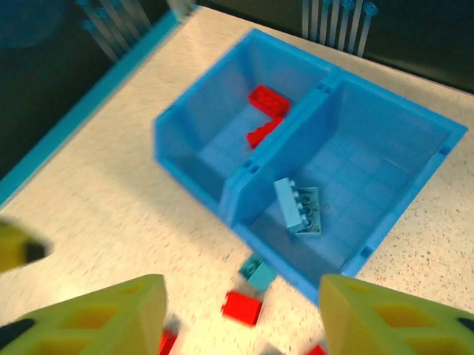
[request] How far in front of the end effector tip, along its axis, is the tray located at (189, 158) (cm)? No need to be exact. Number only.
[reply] 37
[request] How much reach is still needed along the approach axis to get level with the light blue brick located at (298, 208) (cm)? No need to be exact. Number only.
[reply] 24
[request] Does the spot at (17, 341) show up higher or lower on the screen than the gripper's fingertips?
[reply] lower
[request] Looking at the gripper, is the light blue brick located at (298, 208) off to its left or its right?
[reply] right
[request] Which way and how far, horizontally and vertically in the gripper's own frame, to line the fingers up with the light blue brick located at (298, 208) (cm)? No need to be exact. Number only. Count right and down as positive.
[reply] [7, 12]
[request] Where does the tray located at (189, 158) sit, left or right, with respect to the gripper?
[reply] left
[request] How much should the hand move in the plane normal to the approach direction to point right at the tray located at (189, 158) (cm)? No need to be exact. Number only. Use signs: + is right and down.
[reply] [-8, 11]
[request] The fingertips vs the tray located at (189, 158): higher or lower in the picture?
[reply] lower
